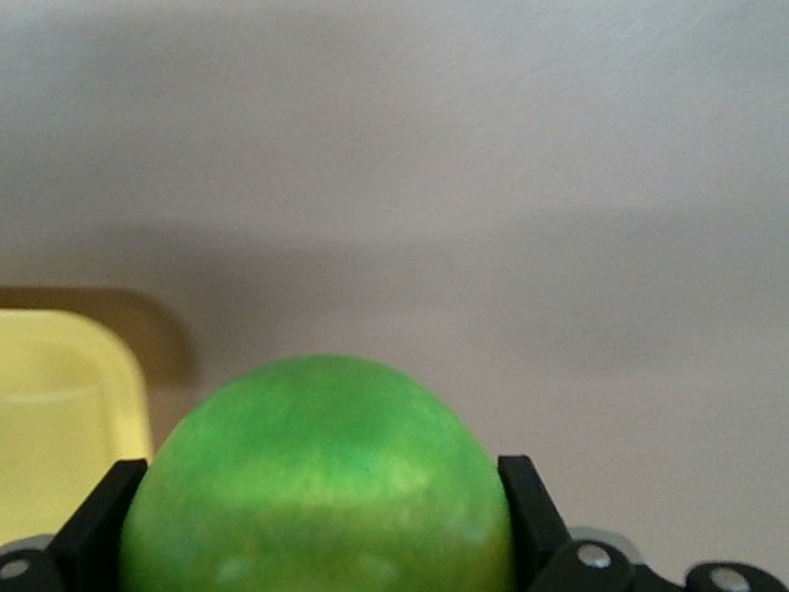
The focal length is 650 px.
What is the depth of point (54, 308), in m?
0.300
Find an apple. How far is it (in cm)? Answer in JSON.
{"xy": [320, 502], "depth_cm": 11.0}
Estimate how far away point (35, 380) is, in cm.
30.8
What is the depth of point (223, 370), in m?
0.312
